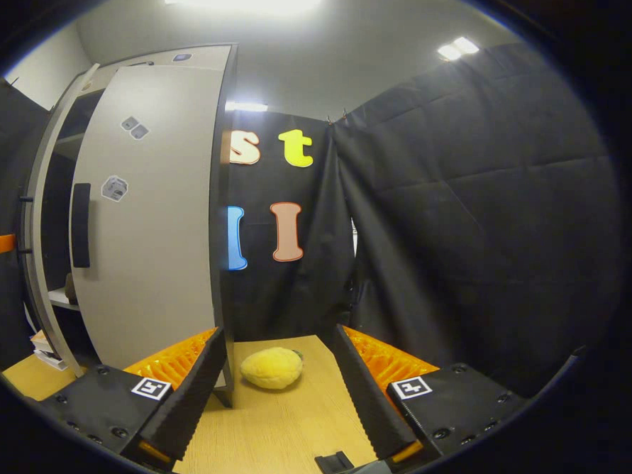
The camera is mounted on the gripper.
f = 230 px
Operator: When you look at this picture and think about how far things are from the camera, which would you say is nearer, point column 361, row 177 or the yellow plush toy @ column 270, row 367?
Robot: yellow plush toy @ column 270, row 367
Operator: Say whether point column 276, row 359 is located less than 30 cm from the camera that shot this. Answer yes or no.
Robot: no
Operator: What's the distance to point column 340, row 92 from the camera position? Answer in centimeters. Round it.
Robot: 108
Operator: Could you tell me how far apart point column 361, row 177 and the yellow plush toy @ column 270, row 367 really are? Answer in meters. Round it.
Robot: 0.96
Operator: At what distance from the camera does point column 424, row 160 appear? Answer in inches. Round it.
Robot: 30
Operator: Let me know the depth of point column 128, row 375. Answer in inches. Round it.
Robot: 2
